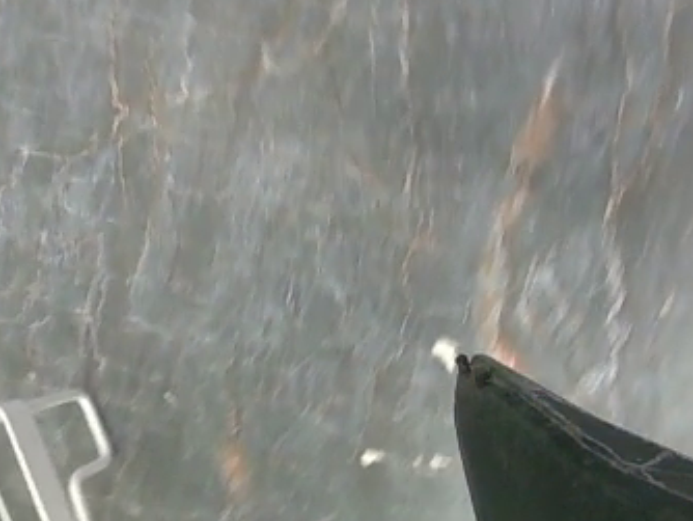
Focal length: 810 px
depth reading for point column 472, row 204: 11.2 inches
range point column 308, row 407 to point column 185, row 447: 2.2 inches
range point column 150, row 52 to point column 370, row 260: 4.9 inches
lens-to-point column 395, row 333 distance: 11.6 inches
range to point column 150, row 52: 12.8 inches
